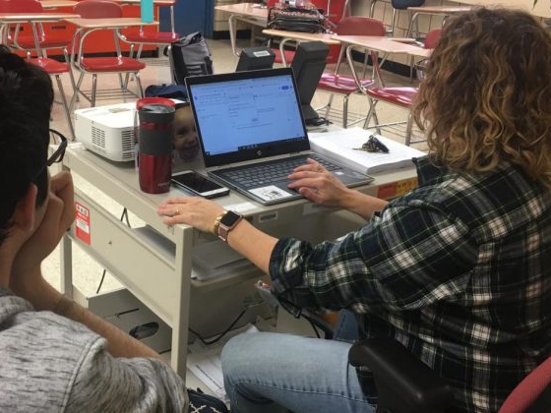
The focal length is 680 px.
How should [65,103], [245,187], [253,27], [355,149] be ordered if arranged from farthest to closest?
[253,27], [65,103], [355,149], [245,187]

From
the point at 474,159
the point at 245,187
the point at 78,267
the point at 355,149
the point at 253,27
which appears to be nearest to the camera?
the point at 474,159

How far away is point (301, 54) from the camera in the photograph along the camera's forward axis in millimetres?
2108

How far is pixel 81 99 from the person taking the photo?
519 cm

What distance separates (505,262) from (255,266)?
62 centimetres

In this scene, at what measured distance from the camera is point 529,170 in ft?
4.03

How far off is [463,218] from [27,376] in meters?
0.80

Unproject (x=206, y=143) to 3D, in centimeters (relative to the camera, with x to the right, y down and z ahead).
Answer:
(-18, -16, 173)

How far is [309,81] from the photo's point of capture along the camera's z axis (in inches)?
85.6

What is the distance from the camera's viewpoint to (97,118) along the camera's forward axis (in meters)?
1.77

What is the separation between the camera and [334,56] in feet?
20.6

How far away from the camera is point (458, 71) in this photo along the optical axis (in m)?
1.27

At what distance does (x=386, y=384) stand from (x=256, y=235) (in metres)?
0.42

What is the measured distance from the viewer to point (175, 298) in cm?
155

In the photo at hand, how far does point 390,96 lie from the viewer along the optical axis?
4.11m

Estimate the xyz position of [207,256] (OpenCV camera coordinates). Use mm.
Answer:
(-167, 121, 1653)

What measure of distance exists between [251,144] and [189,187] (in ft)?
0.87

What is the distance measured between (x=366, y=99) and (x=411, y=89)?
1687mm

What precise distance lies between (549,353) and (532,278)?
0.54ft

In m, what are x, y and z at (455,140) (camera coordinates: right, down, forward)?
(0.32, -0.12, 1.25)

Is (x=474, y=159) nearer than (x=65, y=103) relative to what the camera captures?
Yes

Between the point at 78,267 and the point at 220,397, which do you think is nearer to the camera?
the point at 220,397

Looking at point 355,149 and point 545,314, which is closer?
point 545,314
